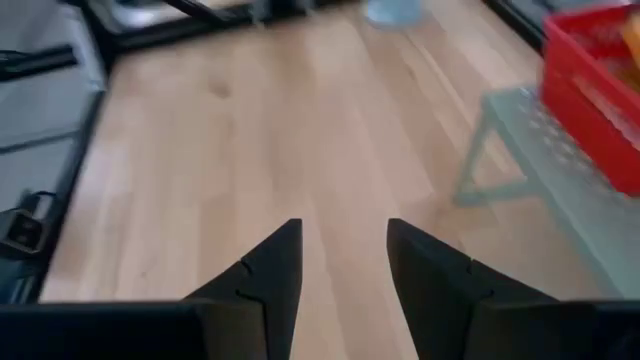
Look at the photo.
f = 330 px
Q: Let me know the depth of the spot at (114, 45). Use centimeters. Number only.
A: 63.1
Q: From where the camera is, is the spot at (527, 287) the more distant one compared to the spot at (440, 223)? Write 1 for yes and 0 for no.
A: 0
Q: Estimate how far from the lens the spot at (459, 125) is. Use centimeters. Number only.
A: 42.4
Q: If I drew a straight line from the spot at (440, 223) to the spot at (459, 125), how long would it be? Use centimeters. Number only.
A: 15.0
Q: Please give distance of the spot at (527, 287) from the spot at (223, 32). Use centimeters. Number only.
A: 69.7
Q: Does the camera see the spot at (223, 32) from a shorter distance than the spot at (96, 288)? Write 1 for yes and 0 for no.
A: 0
Q: In this picture, how far from the camera is the spot at (333, 151)? Use centimeters. Number only.
A: 42.7
